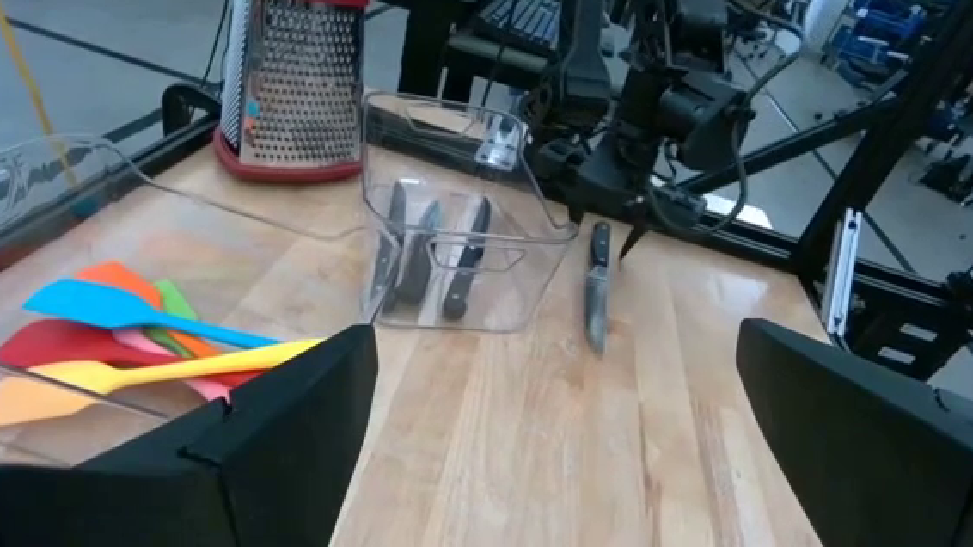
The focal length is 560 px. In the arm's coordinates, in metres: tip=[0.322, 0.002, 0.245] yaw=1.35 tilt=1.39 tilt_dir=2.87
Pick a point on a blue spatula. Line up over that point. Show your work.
Blue spatula: pixel (86, 303)
Spot straight below the gripper: below the image
Error right in the image ≈ -0.233 m
Error up in the image ≈ 0.206 m
Image right, in the arm's axes = (cos(yaw), sin(yaw)) = (cos(1.35), sin(1.35)) = (0.219, 0.976)
Image up, in the arm's axes = (-sin(yaw), cos(yaw)) = (-0.976, 0.219)
Move = error right × image right + error up × image up = -0.233 × (0.219, 0.976) + 0.206 × (-0.976, 0.219) = (-0.252, -0.182) m
New position = tip + move = (0.322, 0.002) + (-0.252, -0.182) = (0.070, -0.180) m
Length of the move = √((-0.252)² + (-0.182)²) = 0.311 m
Lined up already (within 0.02 m)? 0.311 ≥ 0.02, so no
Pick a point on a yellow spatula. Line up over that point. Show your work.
Yellow spatula: pixel (21, 399)
Spot straight below the gripper: below the image
Error right in the image ≈ -0.233 m
Error up in the image ≈ 0.144 m
Image right, in the arm's axes = (cos(yaw), sin(yaw)) = (cos(1.35), sin(1.35)) = (0.219, 0.976)
Image up, in the arm's axes = (-sin(yaw), cos(yaw)) = (-0.976, 0.219)
Move = error right × image right + error up × image up = -0.233 × (0.219, 0.976) + 0.144 × (-0.976, 0.219) = (-0.192, -0.196) m
New position = tip + move = (0.322, 0.002) + (-0.192, -0.196) = (0.130, -0.194) m
Length of the move = √((-0.192)² + (-0.196)²) = 0.274 m
Lined up already (within 0.02 m)? 0.274 ≥ 0.02, so no
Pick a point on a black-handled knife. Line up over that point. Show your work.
Black-handled knife: pixel (411, 291)
Spot straight below the gripper: below the image
Error right in the image ≈ -0.029 m
Error up in the image ≈ 0.266 m
Image right, in the arm's axes = (cos(yaw), sin(yaw)) = (cos(1.35), sin(1.35)) = (0.219, 0.976)
Image up, in the arm's axes = (-sin(yaw), cos(yaw)) = (-0.976, 0.219)
Move = error right × image right + error up × image up = -0.029 × (0.219, 0.976) + 0.266 × (-0.976, 0.219) = (-0.266, 0.030) m
New position = tip + move = (0.322, 0.002) + (-0.266, 0.030) = (0.056, 0.032) m
Length of the move = √((-0.266)² + 0.030²) = 0.268 m
Lined up already (within 0.02 m)? 0.268 ≥ 0.02, so no
